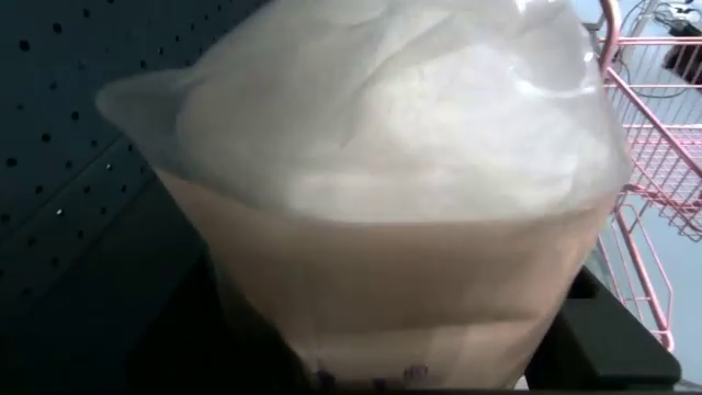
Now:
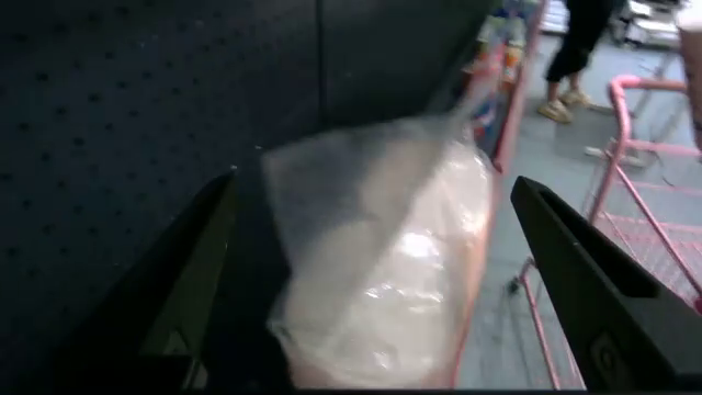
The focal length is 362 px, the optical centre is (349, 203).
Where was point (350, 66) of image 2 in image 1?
out of view
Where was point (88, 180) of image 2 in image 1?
out of view
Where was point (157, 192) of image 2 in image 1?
[75, 134]
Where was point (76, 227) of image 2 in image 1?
out of view
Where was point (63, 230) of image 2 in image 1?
out of view
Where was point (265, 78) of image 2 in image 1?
out of view
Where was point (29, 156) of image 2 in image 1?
out of view
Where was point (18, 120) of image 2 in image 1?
out of view
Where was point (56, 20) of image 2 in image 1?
out of view
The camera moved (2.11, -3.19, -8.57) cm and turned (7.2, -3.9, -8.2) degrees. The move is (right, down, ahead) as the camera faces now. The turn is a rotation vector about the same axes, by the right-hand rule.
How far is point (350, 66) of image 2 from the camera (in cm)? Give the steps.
In image 1: out of view, so can't triangulate
Depth ~ 67.4 cm
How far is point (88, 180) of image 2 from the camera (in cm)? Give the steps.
In image 1: out of view, so can't triangulate
Depth ~ 30.2 cm
